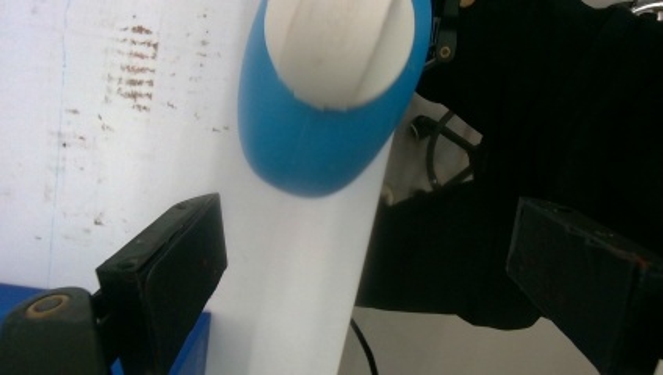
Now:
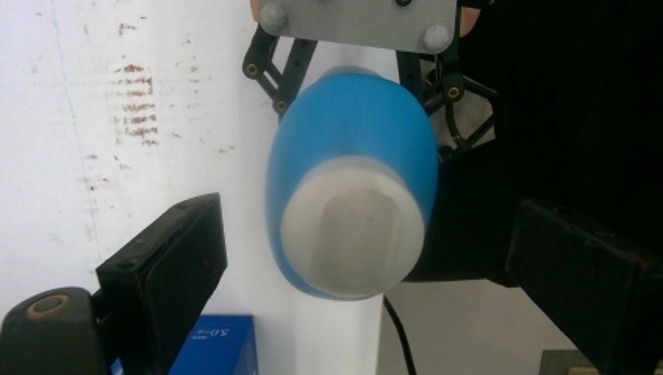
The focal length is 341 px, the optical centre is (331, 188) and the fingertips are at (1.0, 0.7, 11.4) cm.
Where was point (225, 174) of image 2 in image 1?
[214, 154]
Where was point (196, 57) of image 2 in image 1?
[209, 32]
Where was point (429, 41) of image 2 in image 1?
out of view
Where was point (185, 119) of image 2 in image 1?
[184, 90]
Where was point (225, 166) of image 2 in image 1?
[215, 146]
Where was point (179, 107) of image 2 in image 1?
[180, 77]
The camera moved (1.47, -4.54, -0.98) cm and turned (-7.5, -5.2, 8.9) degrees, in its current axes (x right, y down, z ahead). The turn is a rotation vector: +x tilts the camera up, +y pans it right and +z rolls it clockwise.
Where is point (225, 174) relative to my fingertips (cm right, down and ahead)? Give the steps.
In image 1: (214, 154)
Lens distortion: small
With the camera's turn undone = (214, 154) rotated by (7.5, 5.2, -8.9) degrees = (239, 126)
Disparity in y = 126 - 174 = -48 px
Pixels from centre = 126 - 188 = -62 px
Depth = (focal length * move down - pixels from centre * move ahead) / disparity = (341 * (-4.54) - (-62) * (-0.98)) / (-48) = (-1548.14 - 60.76) / (-48) = -1608.9 / (-48) = 33.5 cm
Right of the camera = (x - centre x) * depth / focal length = (225 - 331) * 33.5 / 341 = -10.4 cm
Down from the camera = (y - centre y) * depth / focal length = (174 - 188) * 33.5 / 341 = -1.4 cm
From the fingertips = (right, down, depth) - fingertips = (-10.4, -1.4, 33.5) - (1.0, 0.7, 11.4) = (-11.4, -2.1, 22.1) cm
Is that point where the fingertips would close? no
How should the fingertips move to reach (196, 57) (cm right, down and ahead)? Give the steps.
In image 1: (209, 32)
Lens distortion: small
With the camera's turn undone = (209, 32) rotated by (7.5, 5.2, -8.9) degrees = (209, 0)
Disparity in y = 0 - 57 = -57 px
Pixels from centre = 0 - 188 = -188 px
Depth = (focal length * move down - pixels from centre * move ahead) / disparity = (341 * (-4.54) - (-188) * (-0.98)) / (-57) = (-1548.14 - 184.24) / (-57) = -1732.38 / (-57) = 30.4 cm
Right of the camera ~ -12.2 cm
Down from the camera ~ -11.8 cm
From the fingertips = (right, down, depth) - fingertips = (-12.2, -11.8, 30.4) - (1.0, 0.7, 11.4) = (-13.2, -12.5, 19.0) cm
Is that point where the fingertips would close? no
